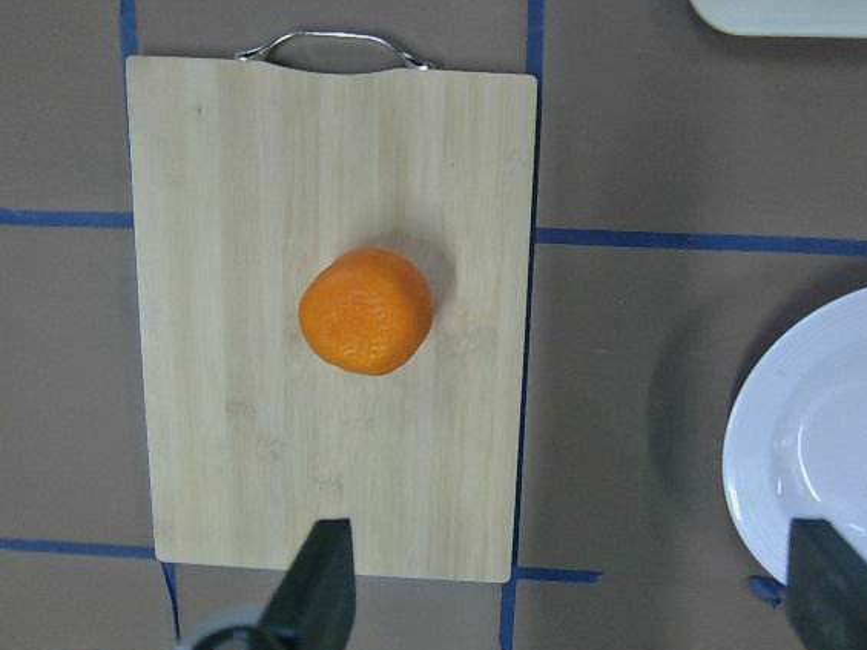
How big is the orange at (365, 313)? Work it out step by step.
True size ≈ 7.4 cm
Endpoints: (329, 363), (407, 259)
Apparent size = √((407 − 329)² + (363 − 259)²) = 130 px
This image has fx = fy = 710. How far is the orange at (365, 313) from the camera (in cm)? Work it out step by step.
Depth = focal length × true size ÷ apparent size = 710 × 7.4 ÷ 130 = 40.4 cm
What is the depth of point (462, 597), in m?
0.51
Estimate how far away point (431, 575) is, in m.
0.49
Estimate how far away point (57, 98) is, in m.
0.43
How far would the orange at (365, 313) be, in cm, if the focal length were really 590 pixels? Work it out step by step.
Depth = focal length × true size ÷ apparent size = 590 × 7.4 ÷ 130 = 33.6 cm
